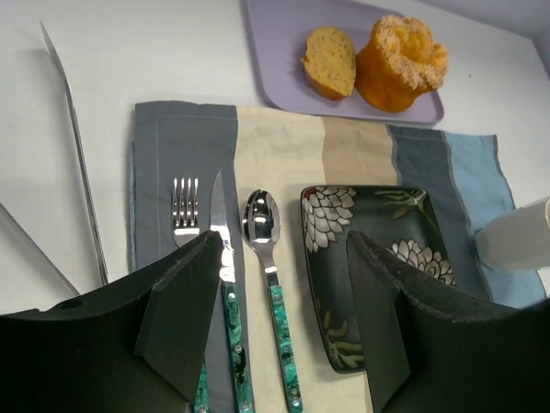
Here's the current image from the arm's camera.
Question: State whether the bread at (329, 56) appears to the right or left of the fingertips in the image.
Answer: Right

Question: The spot occupied by the black floral plate at (395, 214) is where the bread at (329, 56) needs to end up; what move in the camera's left/right, up/down and forward/back directions gets it there?
Answer: 3.1 inches right, 8.3 inches down, 1.3 inches back

